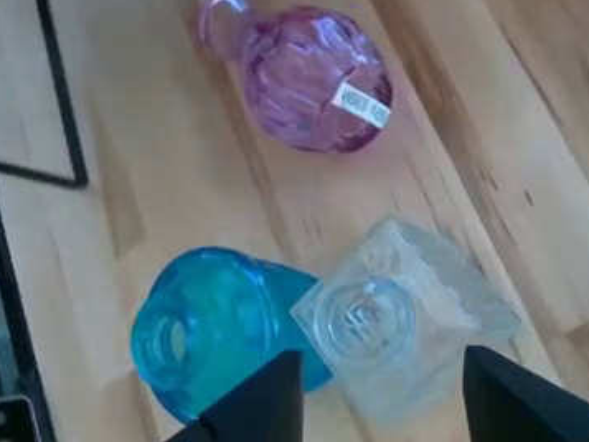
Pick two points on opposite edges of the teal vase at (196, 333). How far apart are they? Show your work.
Real size ≈ 6.3 cm
Edge pixels: (131, 351), (291, 309)
Apparent size = √((291 − 131)² + (351 − 309)²) = 165 px
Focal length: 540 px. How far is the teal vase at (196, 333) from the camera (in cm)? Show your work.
Depth = focal length × real size ÷ apparent size = 540 × 6.3 ÷ 165 = 20.6 cm
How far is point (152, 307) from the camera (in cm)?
20.2
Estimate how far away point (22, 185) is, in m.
0.400
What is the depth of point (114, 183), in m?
0.350
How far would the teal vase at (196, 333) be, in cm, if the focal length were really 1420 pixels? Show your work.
Depth = focal length × real size ÷ apparent size = 1420 × 6.3 ÷ 165 = 54.2 cm
